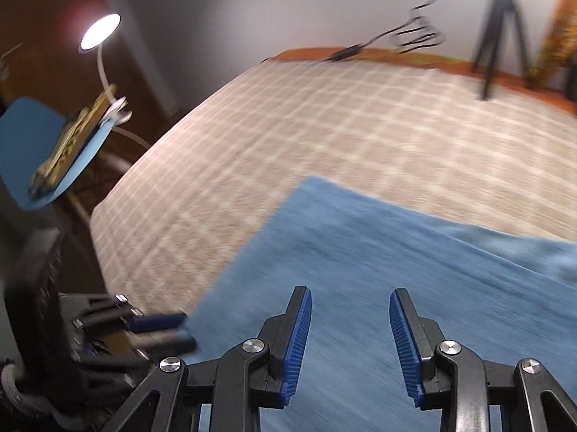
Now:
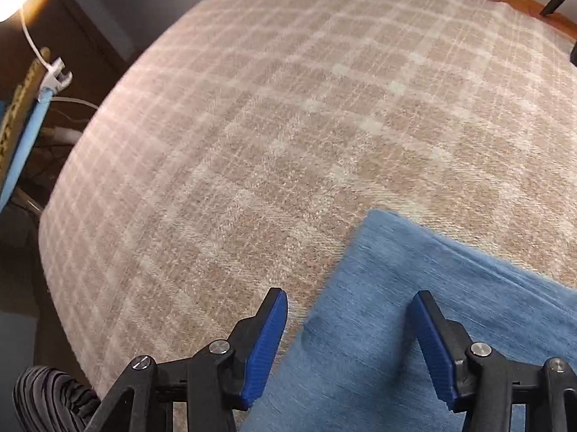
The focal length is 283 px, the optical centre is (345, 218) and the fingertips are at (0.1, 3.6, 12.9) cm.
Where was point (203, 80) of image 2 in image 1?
[234, 128]
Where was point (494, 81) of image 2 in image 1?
[402, 118]
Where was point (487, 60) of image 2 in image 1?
[401, 108]
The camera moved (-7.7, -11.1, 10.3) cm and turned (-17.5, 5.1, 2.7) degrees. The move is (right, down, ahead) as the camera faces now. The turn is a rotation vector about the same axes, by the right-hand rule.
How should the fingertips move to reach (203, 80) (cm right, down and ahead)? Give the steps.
Match in image 1: (234, 128)
Lens distortion: too large to triangulate
Depth by eye ~ 21.9 cm
Right of the camera ~ -13.4 cm
Down from the camera ~ -13.1 cm
Offset = (right, down, depth) - fingertips = (-13.4, -13.1, 21.9) - (0.1, 3.6, 12.9) = (-13.5, -16.7, 9.0) cm
If I closed now, would that point be between the fingertips? no
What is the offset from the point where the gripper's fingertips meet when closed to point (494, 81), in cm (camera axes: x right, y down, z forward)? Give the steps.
Match in image 1: (402, 118)
Lens distortion: too large to triangulate
Depth by eye ~ 17.1 cm
Right of the camera ~ 11.2 cm
Down from the camera ~ -10.3 cm
Offset = (right, down, depth) - fingertips = (11.2, -10.3, 17.1) - (0.1, 3.6, 12.9) = (11.1, -13.9, 4.2) cm
If I closed now, would that point be between the fingertips? no
